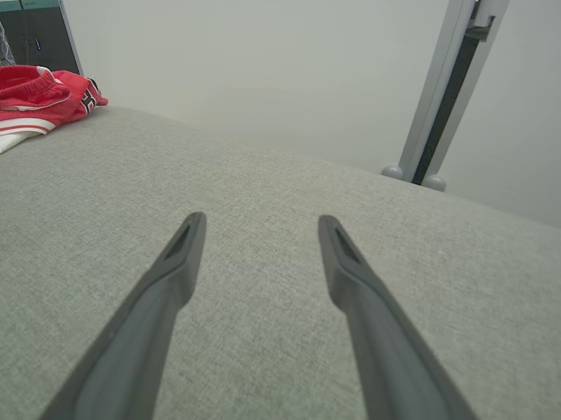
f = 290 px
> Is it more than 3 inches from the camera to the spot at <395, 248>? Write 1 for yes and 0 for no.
1
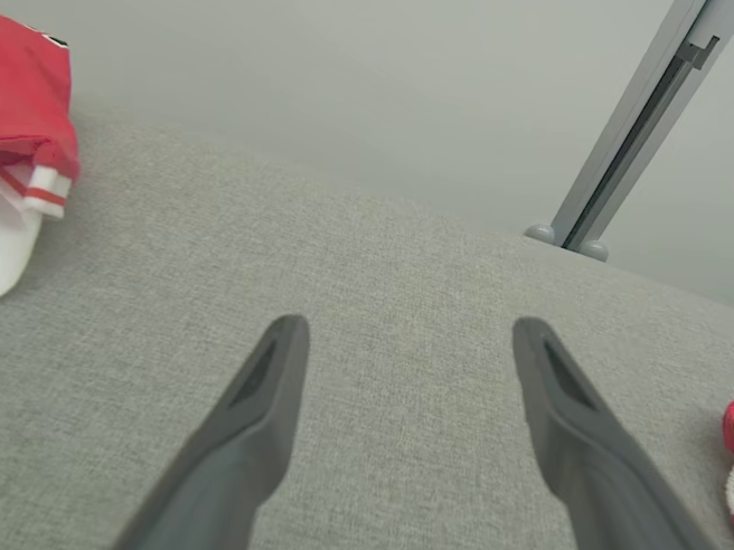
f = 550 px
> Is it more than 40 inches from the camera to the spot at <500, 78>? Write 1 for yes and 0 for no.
0
